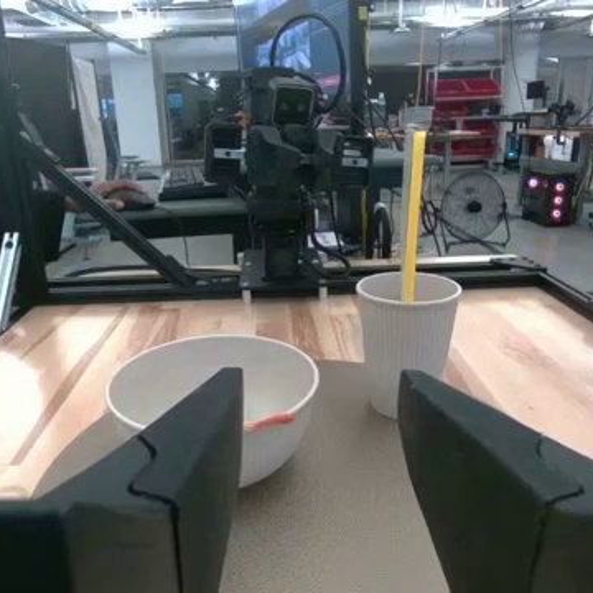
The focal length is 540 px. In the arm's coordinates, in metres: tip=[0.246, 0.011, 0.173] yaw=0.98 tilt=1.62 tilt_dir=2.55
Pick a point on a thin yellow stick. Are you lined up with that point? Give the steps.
Thin yellow stick: at (410, 297)
Where the gripper would land if it went straight down: below the picture
Error right in the picture ≈ 0.092 m
Error up in the picture ≈ 0.285 m
Picture right, in the arm's axes = (cos(yaw), sin(yaw)) = (cos(0.98), sin(0.98)) = (0.557, 0.830)
Picture up, in the arm's axes = (-sin(yaw), cos(yaw)) = (-0.830, 0.557)
Move = error right * picture right + error up * picture up = 0.092 * (0.557, 0.830) + 0.285 * (-0.830, 0.557) = (-0.185, 0.235) m
New position = tip + move = (0.246, 0.011) + (-0.185, 0.235) = (0.061, 0.246) m
Length of the move = sqrt((-0.185)^2 + 0.235^2) = 0.299 m
Lined up (within 0.02 m)? 0.299 >= 0.02, so no
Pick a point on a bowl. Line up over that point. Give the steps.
Bowl: at (158, 378)
Where the gripper would land if it went straight down: below the picture
Error right in the picture ≈ -0.102 m
Error up in the picture ≈ 0.282 m
Picture right, in the arm's axes = (cos(yaw), sin(yaw)) = (cos(0.98), sin(0.98)) = (0.557, 0.830)
Picture up, in the arm's axes = (-sin(yaw), cos(yaw)) = (-0.830, 0.557)
Move = error right * picture right + error up * picture up = -0.102 * (0.557, 0.830) + 0.282 * (-0.830, 0.557) = (-0.291, 0.072) m
New position = tip + move = (0.246, 0.011) + (-0.291, 0.072) = (-0.045, 0.083) m
Length of the move = sqrt((-0.291)^2 + 0.072^2) = 0.300 m
Lined up before moving (within 0.02 m)? 0.300 >= 0.02, so no
